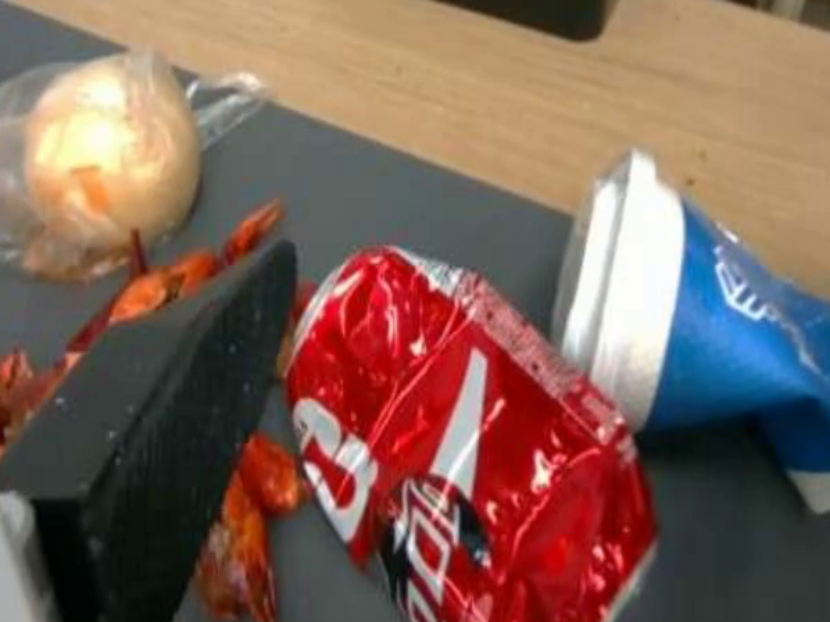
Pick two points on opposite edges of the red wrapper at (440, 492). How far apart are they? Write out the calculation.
Physical span ≈ 9.5 cm
Endpoints: (354, 561), (586, 378)
Span in pixels = √((586 - 354)² + (561 - 378)²) = 295 px
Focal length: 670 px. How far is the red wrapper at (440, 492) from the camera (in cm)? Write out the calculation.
Depth = focal length · physical span / span in pixels = 670 · 9.5 / 295 = 21.6 cm
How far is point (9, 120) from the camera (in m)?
0.306
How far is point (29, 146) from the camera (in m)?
0.302
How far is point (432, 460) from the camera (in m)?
0.222
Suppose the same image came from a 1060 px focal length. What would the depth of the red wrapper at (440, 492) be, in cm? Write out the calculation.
Depth = focal length · physical span / span in pixels = 1060 · 9.5 / 295 = 34.1 cm
